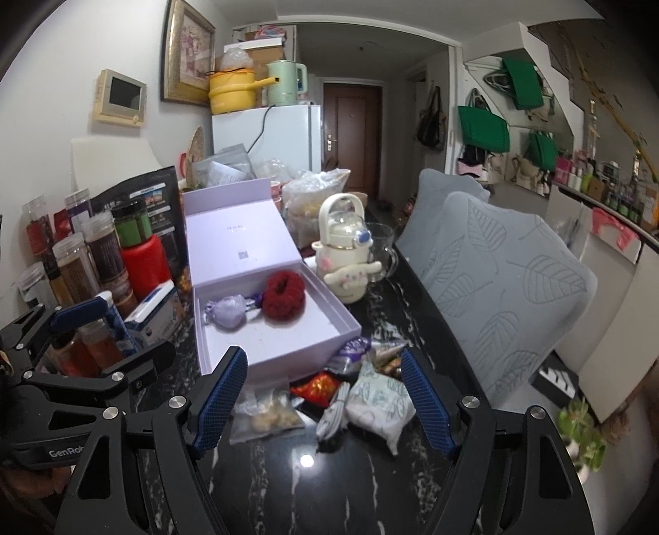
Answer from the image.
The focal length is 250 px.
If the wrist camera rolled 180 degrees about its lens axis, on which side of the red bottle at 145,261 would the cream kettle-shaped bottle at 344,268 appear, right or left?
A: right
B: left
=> B
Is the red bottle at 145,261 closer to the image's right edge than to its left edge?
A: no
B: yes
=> A
